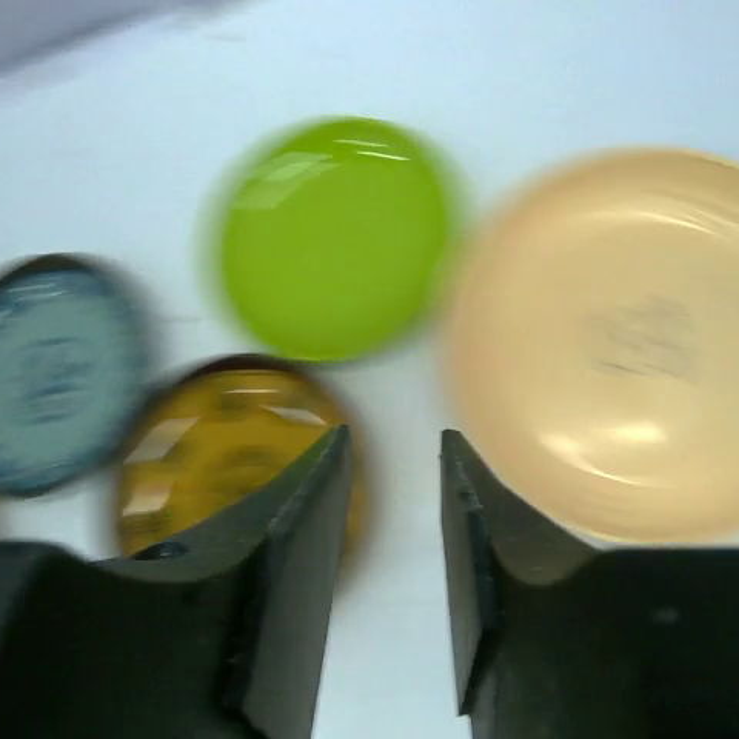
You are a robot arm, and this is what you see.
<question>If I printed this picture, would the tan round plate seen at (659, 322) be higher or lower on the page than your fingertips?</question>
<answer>higher</answer>
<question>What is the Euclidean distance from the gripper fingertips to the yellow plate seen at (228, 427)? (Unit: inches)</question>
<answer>8.6</answer>
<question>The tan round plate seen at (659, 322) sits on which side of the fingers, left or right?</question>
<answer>right</answer>
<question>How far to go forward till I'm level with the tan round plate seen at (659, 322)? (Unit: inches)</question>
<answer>5.5</answer>
